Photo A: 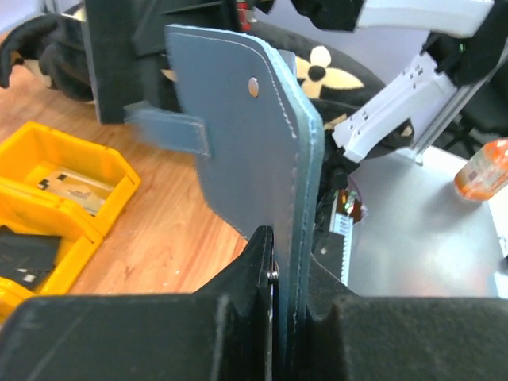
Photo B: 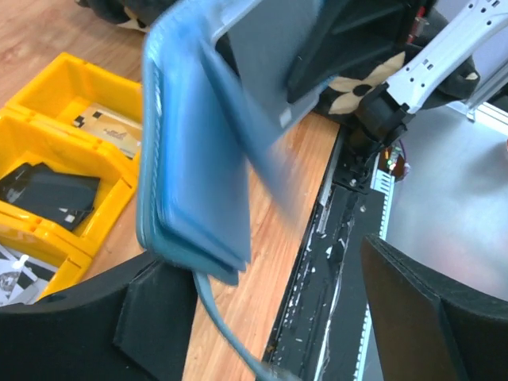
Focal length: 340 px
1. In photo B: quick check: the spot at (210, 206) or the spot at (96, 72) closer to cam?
The spot at (210, 206)
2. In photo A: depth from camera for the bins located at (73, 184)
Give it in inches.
About 23 inches
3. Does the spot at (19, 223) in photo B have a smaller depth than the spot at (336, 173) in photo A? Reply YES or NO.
YES
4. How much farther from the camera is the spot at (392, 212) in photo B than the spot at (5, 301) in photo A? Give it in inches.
8 inches
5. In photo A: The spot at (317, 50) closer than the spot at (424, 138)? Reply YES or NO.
YES
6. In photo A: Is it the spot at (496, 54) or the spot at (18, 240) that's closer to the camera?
The spot at (496, 54)
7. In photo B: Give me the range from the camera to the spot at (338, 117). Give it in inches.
About 25 inches
